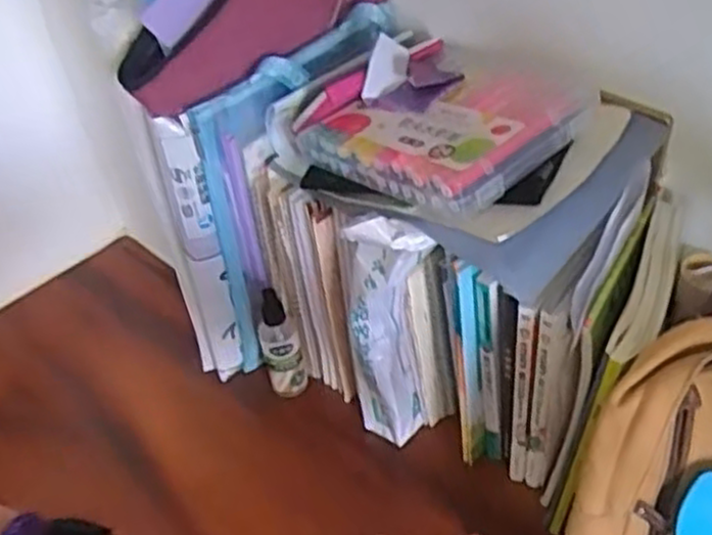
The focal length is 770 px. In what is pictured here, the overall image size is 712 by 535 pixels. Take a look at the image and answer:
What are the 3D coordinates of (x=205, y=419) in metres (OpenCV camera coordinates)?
(-0.161, 0.164, 0.845)

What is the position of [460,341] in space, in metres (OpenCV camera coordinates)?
(0.092, 0.064, 0.669)

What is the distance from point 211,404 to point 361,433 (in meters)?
0.177

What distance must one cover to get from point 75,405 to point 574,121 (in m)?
0.628

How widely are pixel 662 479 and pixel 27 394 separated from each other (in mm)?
696

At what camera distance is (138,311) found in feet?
3.262

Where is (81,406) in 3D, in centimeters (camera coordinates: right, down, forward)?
(-30.6, 15.6, 89.0)

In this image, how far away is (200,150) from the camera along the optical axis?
0.662m

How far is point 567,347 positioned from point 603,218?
10.7 centimetres

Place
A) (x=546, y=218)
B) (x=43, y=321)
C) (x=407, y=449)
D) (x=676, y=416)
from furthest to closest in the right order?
(x=43, y=321) → (x=407, y=449) → (x=546, y=218) → (x=676, y=416)

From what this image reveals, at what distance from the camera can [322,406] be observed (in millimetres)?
838

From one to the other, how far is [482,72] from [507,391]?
0.280m

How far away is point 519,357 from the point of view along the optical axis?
2.048 feet

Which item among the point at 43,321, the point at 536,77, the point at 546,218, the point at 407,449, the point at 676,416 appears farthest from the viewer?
the point at 43,321

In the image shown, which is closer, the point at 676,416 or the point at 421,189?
the point at 676,416

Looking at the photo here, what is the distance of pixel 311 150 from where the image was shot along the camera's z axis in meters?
0.678

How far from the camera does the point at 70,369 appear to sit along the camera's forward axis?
0.921 meters

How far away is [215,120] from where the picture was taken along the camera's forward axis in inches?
25.37

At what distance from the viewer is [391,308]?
0.682 m

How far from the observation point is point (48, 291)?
1.018m

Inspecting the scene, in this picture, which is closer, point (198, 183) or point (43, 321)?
point (198, 183)

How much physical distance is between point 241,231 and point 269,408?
216mm

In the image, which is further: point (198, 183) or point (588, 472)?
point (198, 183)
